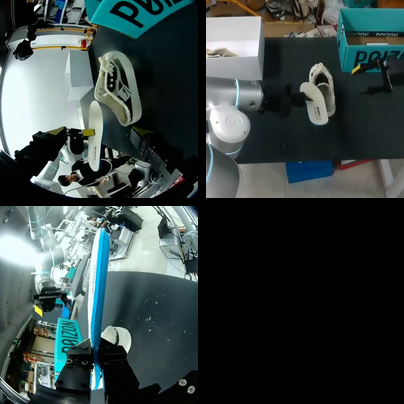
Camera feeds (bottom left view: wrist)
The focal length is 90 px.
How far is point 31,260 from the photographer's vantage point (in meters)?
2.703

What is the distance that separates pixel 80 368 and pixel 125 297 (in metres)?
0.234

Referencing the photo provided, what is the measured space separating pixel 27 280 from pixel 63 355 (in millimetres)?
4762

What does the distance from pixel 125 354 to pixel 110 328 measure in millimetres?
134

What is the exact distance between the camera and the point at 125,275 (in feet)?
0.915

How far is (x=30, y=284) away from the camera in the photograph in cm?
362.9

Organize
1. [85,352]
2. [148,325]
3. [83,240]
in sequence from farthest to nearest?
[83,240]
[148,325]
[85,352]

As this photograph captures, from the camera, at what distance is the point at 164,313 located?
13.6cm

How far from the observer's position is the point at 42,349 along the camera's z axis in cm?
281.6

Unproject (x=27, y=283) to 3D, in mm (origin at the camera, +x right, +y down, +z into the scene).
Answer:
(-3696, -1168, 3290)

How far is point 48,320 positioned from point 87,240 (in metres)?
3.508

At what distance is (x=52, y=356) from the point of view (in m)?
1.879

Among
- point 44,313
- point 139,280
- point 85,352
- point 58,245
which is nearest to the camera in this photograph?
point 85,352

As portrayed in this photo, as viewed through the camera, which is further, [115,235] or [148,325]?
[115,235]

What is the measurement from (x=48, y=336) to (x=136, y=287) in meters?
4.239

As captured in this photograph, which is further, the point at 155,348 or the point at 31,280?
the point at 31,280

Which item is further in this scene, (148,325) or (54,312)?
(54,312)

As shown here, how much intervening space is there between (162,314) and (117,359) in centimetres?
13.1

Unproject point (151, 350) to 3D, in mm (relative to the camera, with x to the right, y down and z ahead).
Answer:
(108, 90, 134)

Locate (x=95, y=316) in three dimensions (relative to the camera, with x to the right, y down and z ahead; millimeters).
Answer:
(-3, 9, 70)

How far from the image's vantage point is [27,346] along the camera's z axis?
8.100 ft

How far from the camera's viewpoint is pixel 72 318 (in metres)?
1.390

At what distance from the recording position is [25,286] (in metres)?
3.210
